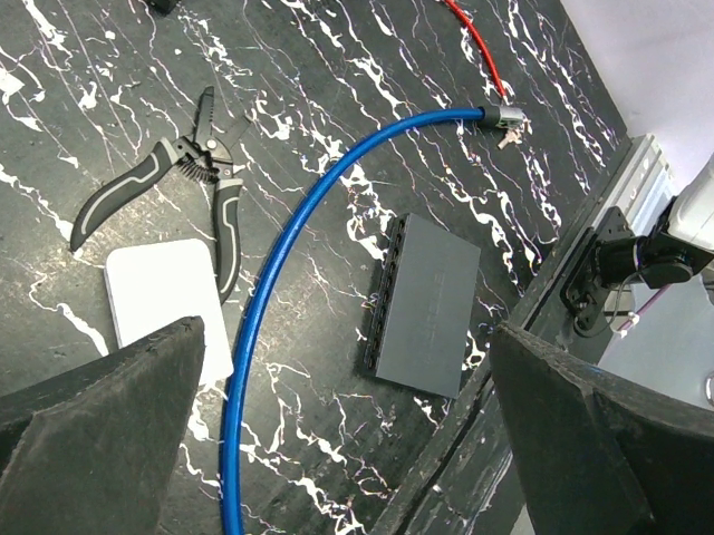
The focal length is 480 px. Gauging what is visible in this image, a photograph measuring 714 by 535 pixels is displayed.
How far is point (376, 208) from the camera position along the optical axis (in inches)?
18.56

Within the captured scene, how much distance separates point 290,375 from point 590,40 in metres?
0.682

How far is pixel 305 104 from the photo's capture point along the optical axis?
44.1 centimetres

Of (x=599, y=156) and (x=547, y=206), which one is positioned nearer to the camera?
(x=547, y=206)

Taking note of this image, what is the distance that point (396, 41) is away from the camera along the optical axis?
0.515 meters

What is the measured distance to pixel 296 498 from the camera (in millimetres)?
390

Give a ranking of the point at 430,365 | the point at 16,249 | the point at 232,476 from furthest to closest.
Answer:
the point at 430,365 > the point at 232,476 > the point at 16,249

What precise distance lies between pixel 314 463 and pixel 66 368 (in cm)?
20.4

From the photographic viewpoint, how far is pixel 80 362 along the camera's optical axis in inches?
12.51

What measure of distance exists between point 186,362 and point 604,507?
0.343 feet

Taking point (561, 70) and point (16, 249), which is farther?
point (561, 70)

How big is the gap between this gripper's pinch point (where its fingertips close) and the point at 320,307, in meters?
0.276

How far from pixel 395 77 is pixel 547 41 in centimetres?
30.5

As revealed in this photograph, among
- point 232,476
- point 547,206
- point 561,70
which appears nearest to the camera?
point 232,476

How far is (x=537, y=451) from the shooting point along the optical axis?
4.43 inches

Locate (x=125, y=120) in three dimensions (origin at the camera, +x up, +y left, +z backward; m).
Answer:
(0.108, 0.171, -0.353)

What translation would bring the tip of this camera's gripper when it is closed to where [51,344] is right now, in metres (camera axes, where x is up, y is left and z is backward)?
(-0.031, 0.196, -0.161)

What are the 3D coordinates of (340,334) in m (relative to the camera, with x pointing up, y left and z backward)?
(-0.060, 0.015, -0.432)

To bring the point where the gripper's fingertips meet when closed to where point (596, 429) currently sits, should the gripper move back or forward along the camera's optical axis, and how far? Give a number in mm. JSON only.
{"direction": "back", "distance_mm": 64}

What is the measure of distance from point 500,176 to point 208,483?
0.451 meters

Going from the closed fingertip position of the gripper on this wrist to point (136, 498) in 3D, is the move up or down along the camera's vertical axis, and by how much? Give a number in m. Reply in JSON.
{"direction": "down", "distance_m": 0.031}

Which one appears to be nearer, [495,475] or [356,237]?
[356,237]

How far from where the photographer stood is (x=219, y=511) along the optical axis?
1.164ft

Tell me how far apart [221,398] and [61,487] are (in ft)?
0.990

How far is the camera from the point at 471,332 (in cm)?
52.3

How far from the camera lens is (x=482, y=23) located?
1.971 feet

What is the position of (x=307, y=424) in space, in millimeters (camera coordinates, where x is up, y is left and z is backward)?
(-131, 42, -403)
